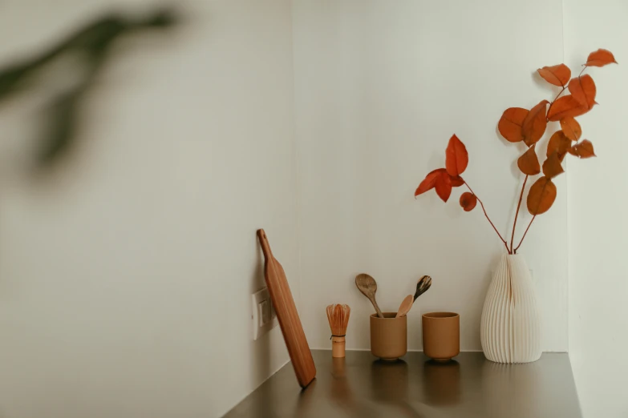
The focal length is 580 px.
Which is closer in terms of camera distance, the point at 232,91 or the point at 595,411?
the point at 232,91

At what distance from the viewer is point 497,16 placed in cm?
147

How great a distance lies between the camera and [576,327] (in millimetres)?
1544

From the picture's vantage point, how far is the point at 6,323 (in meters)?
0.48

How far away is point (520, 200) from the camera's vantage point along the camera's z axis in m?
1.43

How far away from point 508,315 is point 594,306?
14.5 inches

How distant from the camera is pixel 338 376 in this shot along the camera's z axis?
1.31 m

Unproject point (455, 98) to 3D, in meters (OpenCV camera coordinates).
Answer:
(0.37, -0.29, 1.50)

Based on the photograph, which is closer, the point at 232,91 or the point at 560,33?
the point at 232,91

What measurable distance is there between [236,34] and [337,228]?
2.05 ft

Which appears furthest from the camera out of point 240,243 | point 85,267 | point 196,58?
point 240,243

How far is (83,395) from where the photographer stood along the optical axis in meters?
0.61

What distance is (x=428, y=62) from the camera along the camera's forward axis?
1515 mm

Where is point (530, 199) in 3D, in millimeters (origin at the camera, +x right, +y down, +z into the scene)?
(516, -22, 1372)

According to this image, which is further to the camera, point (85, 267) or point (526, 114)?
point (526, 114)

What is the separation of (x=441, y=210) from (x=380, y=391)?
0.53 meters

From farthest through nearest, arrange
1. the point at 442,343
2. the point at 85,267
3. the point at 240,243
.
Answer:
1. the point at 442,343
2. the point at 240,243
3. the point at 85,267

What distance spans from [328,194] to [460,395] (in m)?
0.64

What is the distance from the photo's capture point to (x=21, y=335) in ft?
1.65

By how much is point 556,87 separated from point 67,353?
4.25 feet

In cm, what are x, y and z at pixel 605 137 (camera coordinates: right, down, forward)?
(79, -19, 155)

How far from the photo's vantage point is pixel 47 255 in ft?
1.79

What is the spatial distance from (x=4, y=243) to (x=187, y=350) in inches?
18.1
